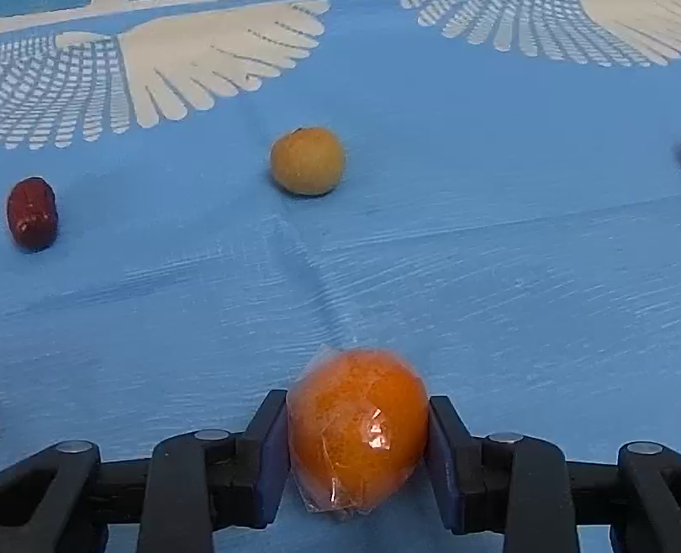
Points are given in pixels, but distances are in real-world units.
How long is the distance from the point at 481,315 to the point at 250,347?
73mm

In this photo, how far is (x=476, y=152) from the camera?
26.3cm

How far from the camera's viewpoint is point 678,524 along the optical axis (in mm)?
66

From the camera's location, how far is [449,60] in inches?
12.91

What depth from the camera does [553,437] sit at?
16.3cm

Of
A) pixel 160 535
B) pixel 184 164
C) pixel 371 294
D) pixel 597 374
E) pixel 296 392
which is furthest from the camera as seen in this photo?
pixel 184 164

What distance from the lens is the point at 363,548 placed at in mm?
143

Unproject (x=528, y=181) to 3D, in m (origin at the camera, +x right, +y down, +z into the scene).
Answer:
(0.077, -0.039, 0.248)

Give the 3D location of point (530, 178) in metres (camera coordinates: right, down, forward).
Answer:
(0.079, -0.040, 0.250)

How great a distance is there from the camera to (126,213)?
23.8 cm

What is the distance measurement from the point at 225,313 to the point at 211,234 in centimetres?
4.0

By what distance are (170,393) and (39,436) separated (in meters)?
0.043

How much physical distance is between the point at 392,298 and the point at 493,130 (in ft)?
0.381

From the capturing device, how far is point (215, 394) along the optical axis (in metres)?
0.178

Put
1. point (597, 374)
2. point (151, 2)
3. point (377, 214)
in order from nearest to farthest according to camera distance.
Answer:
point (597, 374)
point (377, 214)
point (151, 2)

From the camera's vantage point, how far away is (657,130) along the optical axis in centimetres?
28.2

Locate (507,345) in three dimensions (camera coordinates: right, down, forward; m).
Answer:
(0.051, 0.021, 0.187)

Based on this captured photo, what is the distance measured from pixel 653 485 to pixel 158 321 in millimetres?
160

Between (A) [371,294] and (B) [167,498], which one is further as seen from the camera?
(A) [371,294]

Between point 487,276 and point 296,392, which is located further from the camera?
point 487,276

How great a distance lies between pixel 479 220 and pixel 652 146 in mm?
113

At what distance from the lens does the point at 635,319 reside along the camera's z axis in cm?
19.2
